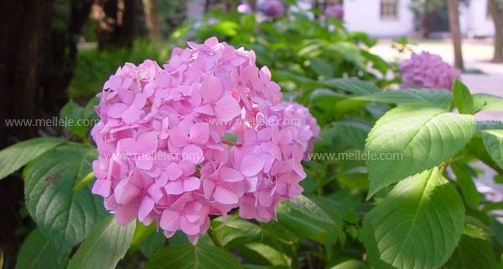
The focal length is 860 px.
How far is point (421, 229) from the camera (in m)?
0.75
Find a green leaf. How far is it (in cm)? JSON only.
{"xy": [413, 142], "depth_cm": 74.2}
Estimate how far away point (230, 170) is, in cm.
67.7
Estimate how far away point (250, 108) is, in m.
0.73
